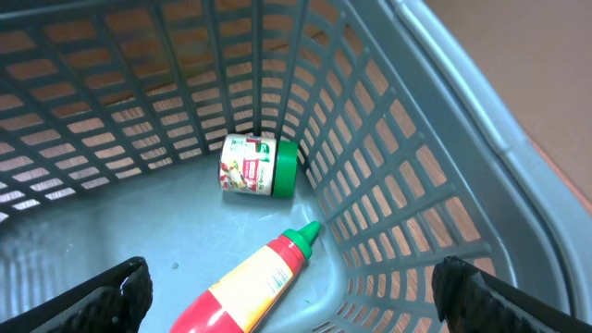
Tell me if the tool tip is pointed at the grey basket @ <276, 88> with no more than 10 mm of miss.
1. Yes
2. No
2
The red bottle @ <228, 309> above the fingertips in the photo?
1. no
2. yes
1
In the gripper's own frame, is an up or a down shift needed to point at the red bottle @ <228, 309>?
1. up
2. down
2
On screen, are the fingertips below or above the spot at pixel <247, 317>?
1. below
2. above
2
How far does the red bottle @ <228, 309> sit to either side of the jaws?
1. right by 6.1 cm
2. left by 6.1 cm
2
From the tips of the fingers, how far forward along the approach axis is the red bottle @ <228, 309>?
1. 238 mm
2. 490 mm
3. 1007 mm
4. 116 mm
4
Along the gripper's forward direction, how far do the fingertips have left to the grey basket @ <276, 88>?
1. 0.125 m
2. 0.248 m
2
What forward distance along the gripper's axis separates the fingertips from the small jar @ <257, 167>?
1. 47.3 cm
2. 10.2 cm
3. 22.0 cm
3
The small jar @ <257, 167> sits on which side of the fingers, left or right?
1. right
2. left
2
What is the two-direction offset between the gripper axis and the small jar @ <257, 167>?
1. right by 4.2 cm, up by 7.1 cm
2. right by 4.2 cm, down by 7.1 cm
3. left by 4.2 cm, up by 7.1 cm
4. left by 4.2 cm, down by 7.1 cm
4
